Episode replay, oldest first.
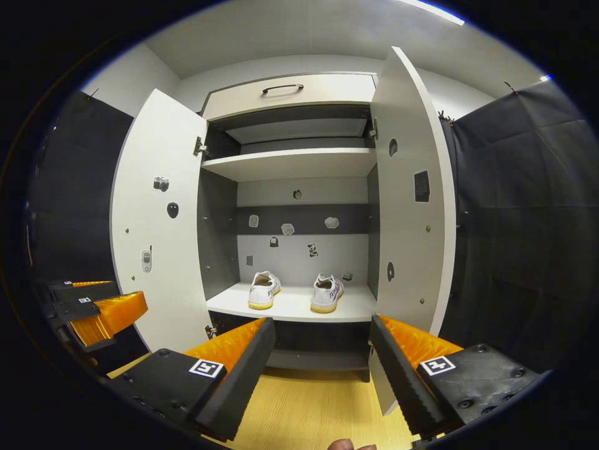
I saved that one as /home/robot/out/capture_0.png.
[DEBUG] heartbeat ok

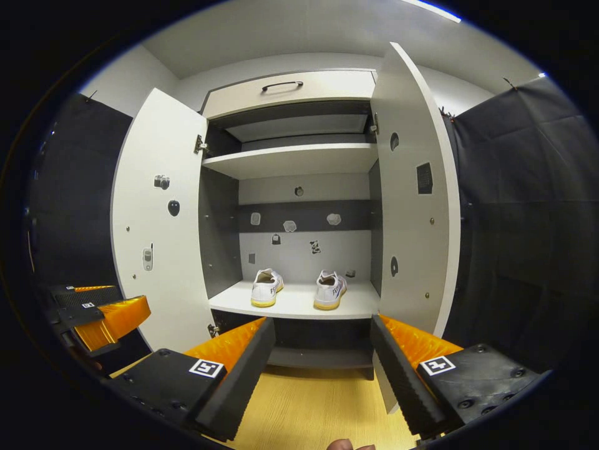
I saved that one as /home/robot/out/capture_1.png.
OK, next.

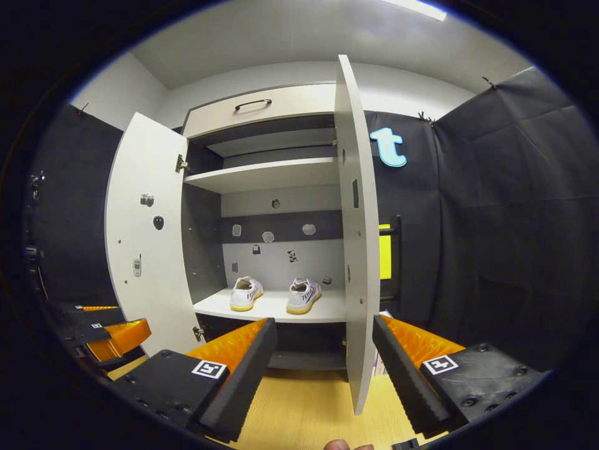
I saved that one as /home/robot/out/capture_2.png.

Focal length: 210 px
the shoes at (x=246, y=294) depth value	21 inches
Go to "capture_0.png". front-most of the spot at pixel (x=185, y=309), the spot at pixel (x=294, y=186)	the spot at pixel (x=185, y=309)
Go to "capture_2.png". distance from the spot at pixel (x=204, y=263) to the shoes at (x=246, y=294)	9 inches
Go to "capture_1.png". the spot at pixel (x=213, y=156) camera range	21 inches
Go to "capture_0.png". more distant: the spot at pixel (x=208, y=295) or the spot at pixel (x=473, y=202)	the spot at pixel (x=473, y=202)
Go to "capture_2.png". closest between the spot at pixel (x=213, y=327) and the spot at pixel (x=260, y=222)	the spot at pixel (x=213, y=327)
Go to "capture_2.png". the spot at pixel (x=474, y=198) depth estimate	28 inches
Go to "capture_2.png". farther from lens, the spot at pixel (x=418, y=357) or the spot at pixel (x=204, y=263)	the spot at pixel (x=204, y=263)
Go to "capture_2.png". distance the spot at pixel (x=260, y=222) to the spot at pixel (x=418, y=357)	30 inches
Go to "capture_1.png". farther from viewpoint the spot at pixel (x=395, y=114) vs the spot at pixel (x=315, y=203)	the spot at pixel (x=315, y=203)
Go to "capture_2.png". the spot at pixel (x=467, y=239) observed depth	31 inches
